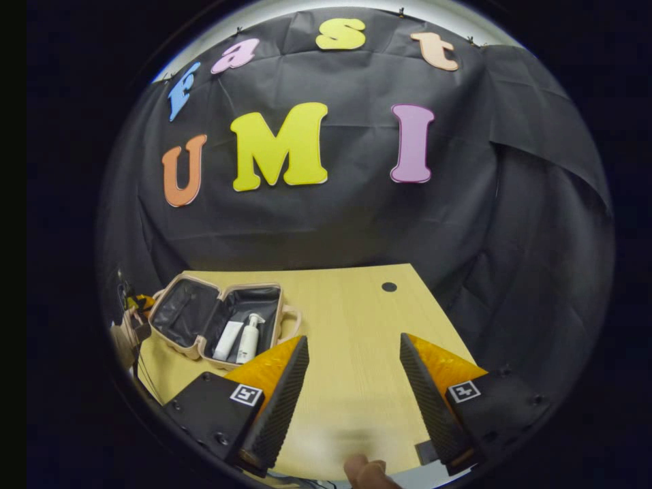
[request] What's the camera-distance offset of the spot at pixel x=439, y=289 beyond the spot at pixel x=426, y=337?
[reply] around 411 mm
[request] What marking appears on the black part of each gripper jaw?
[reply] Each bears a square black-and-white fiducial marker.
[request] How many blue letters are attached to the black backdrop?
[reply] One.
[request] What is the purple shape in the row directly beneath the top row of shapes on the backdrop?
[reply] The letter I.
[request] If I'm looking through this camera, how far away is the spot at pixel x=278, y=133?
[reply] around 611 mm
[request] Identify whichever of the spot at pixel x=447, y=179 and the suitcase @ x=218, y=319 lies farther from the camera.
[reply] the spot at pixel x=447, y=179
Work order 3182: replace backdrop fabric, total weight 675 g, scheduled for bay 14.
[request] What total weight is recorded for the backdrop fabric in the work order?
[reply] The recorded total weight is 675 g.
